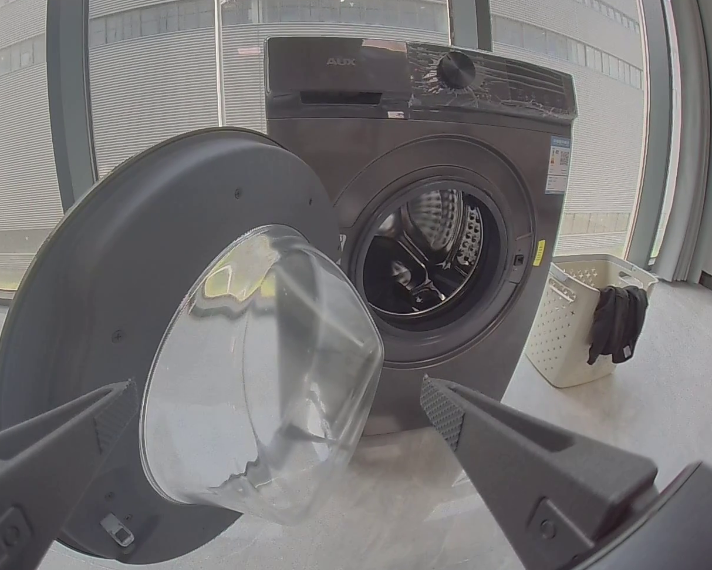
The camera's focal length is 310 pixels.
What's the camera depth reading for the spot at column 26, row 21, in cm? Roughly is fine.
Approximately 40 cm.

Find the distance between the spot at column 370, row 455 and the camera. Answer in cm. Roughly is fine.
Approximately 72 cm.

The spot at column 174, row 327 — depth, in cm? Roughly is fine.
Approximately 18 cm.

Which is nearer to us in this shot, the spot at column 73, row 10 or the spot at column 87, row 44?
The spot at column 73, row 10.

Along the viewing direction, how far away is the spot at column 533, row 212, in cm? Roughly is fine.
Approximately 58 cm.

